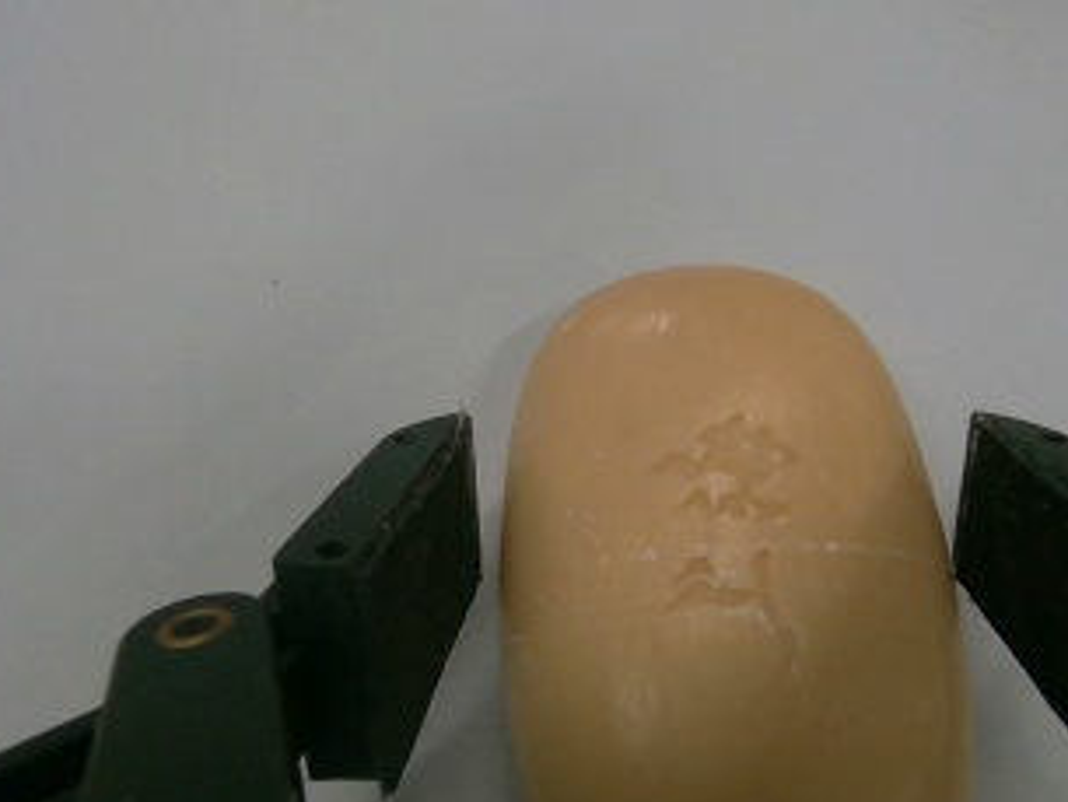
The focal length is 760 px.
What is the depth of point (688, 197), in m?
0.144
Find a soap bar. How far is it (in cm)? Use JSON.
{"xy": [733, 649], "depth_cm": 7.2}
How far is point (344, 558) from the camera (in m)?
0.065
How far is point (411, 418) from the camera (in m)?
0.123
